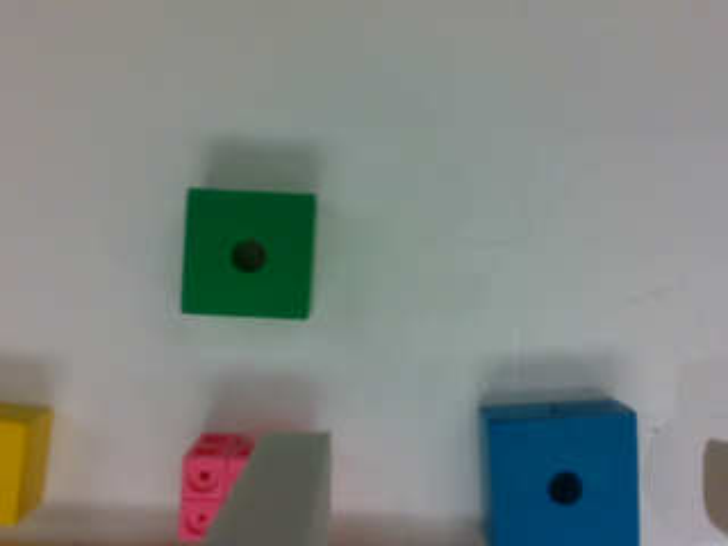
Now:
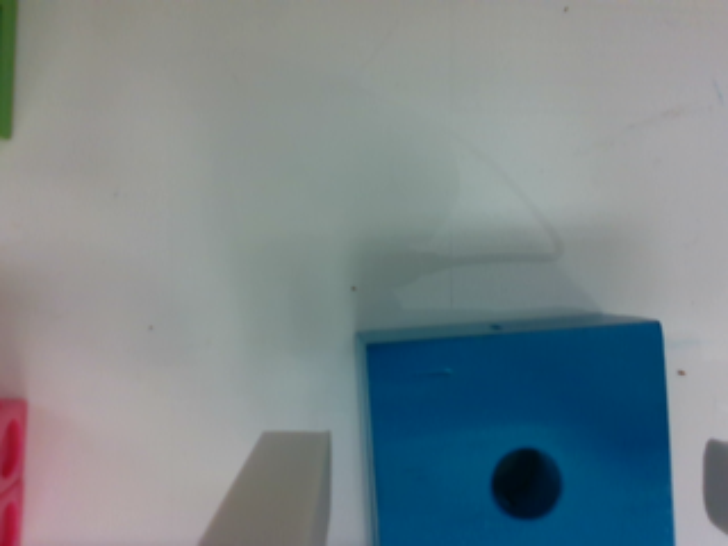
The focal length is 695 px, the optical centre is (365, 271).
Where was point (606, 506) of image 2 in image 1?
[605, 500]
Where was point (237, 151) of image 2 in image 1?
[419, 313]
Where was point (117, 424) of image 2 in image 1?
[360, 448]
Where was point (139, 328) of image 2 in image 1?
[371, 401]
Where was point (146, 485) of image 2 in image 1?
[374, 479]
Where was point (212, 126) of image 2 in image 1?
[407, 301]
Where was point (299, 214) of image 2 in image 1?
[450, 345]
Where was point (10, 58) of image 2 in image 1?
[314, 272]
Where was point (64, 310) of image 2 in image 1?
[336, 392]
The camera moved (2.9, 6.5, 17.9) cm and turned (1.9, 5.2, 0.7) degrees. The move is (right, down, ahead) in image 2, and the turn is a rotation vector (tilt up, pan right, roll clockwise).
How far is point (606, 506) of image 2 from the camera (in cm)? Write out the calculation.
Same point in image 1: (605, 500)
Lens distortion: small
With the camera's turn undone = (605, 500) rotated by (-1.9, -5.2, -0.7) degrees = (541, 517)
Parallax in x = 541 - 606 = -65 px
Pixels from centre = 541 - 365 = 176 px
Depth = (focal length * move right - pixels from centre * move ahead) / parallax = (695 * 2.9 - 176 * 17.9) / (-65) = (2015.5 - 3150.4) / (-65) = -1134.9 / (-65) = 17.5 cm
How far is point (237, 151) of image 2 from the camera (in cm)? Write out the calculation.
Same point in image 1: (419, 313)
Lens distortion: small
With the camera's turn undone = (419, 313) rotated by (-1.9, -5.2, -0.7) degrees = (357, 336)
Parallax in y = 336 - 151 = 185 px
Pixels from centre = 336 - 271 = 65 px
Depth = (focal length * move down - pixels from centre * move ahead) / parallax = (695 * 6.5 - 65 * 17.9) / 185 = (4517.5 - 1163.5) / 185 = 3354 / 185 = 18.1 cm
